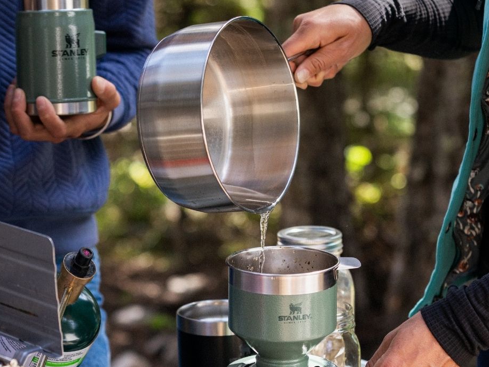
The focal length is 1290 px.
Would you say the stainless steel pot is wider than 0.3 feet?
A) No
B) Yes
B
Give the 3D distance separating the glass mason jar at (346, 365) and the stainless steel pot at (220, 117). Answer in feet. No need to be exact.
1 foot
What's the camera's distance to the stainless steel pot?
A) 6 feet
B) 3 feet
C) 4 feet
C
